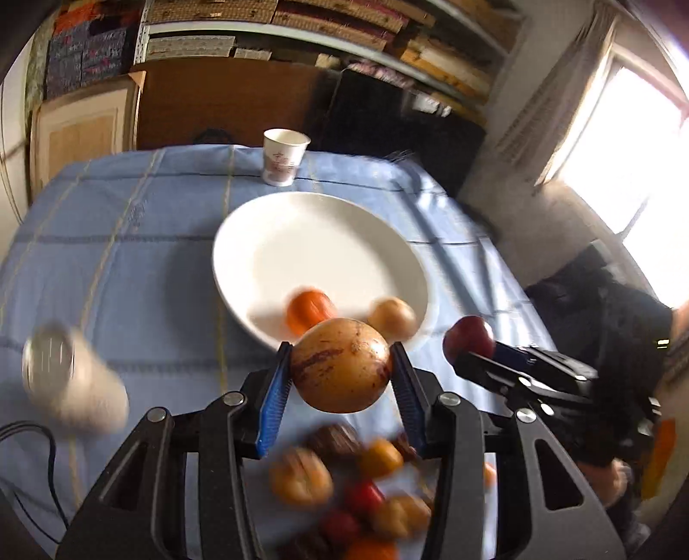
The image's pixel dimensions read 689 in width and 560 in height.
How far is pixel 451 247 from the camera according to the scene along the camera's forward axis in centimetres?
46.8

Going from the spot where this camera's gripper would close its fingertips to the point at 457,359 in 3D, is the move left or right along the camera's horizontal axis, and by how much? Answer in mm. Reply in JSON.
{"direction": "right", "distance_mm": 78}

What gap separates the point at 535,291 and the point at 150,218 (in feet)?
4.747

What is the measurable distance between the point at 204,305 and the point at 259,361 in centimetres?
8.1

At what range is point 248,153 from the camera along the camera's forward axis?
0.457 meters

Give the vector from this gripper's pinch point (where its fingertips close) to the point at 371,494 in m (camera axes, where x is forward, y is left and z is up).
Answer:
(0.024, -0.024, -0.127)

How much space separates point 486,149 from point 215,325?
1.778 m

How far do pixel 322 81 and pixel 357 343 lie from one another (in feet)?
4.095

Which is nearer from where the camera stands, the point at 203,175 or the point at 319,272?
the point at 319,272

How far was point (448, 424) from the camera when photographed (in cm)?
7.0

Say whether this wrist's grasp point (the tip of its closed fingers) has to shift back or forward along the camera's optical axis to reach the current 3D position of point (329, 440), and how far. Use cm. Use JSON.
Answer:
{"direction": "forward", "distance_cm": 4.9}

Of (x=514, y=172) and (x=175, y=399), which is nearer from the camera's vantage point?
(x=175, y=399)

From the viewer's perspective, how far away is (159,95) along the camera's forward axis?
69.3 cm

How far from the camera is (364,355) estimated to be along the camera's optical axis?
4.08 inches

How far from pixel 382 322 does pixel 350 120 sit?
43.89 inches

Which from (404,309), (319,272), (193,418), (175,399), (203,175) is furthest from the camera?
(203,175)

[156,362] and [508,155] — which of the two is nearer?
[156,362]

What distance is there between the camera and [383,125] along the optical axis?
1.101 m

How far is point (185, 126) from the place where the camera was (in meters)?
0.858

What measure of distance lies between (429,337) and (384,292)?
0.081m

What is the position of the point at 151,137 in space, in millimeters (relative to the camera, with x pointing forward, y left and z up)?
(808, 833, 643)

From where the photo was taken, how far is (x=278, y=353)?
0.354 feet

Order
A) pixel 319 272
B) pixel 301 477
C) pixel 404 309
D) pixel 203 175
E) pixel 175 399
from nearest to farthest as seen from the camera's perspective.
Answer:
pixel 301 477, pixel 175 399, pixel 404 309, pixel 319 272, pixel 203 175

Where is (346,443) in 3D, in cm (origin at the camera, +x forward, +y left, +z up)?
(18.3, -0.4, -12.6)

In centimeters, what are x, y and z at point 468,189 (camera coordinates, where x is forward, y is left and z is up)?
(155.6, -85.7, 63.6)

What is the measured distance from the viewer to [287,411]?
0.205 metres

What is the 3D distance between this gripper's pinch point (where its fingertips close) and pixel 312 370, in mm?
32
